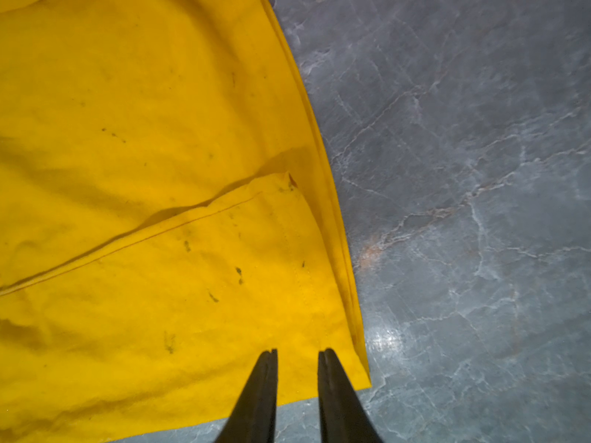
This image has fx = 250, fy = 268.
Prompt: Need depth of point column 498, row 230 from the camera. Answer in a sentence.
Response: Along the camera's viewing axis, point column 498, row 230 is 14 centimeters out.

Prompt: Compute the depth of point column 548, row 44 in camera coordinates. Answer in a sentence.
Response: Point column 548, row 44 lies at roughly 13 centimeters from the camera.

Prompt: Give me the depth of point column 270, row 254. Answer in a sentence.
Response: The picture puts point column 270, row 254 at a depth of 15 centimeters.

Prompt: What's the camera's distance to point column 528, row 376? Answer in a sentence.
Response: In camera coordinates, point column 528, row 376 has a depth of 15 centimeters.

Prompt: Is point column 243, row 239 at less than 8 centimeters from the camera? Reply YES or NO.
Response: NO

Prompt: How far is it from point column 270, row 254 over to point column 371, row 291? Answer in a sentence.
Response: As the crow flies, point column 270, row 254 to point column 371, row 291 is 6 centimeters.

